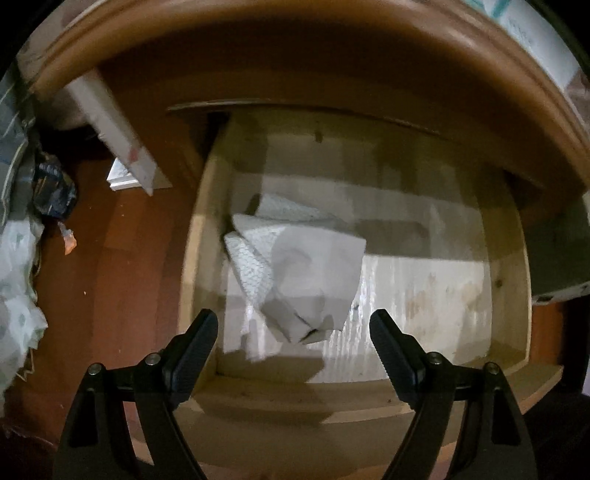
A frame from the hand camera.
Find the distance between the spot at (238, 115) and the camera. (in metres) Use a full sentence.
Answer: The camera is separated from the spot at (238, 115) by 0.205 metres.
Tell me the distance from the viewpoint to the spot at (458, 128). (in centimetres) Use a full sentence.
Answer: Looking through the camera, the spot at (458, 128) is about 10.1 centimetres away.
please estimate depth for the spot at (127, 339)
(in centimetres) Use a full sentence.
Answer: Seen from the camera, the spot at (127, 339) lies at a depth of 41.9 centimetres.
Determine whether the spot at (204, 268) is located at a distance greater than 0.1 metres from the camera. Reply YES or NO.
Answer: YES
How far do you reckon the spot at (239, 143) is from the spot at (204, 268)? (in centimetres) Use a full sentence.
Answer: The direct distance between the spot at (239, 143) and the spot at (204, 268) works out to 14.7 centimetres.
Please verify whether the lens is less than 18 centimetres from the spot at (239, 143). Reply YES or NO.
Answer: NO
